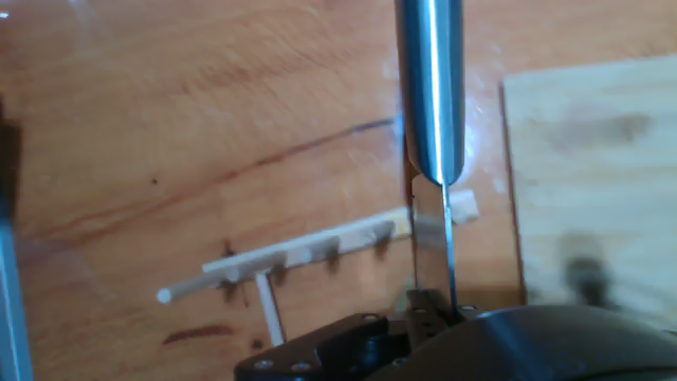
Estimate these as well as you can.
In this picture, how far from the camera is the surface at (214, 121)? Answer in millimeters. It's 373 mm away.
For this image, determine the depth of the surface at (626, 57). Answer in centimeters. 33.8 cm or so.
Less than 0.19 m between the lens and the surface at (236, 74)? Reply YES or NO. NO
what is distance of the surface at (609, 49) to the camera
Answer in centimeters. 34.0 cm, roughly.
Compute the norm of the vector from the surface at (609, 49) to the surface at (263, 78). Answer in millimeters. I'd say 253 mm.
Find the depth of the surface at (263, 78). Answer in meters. About 0.371 m from the camera.
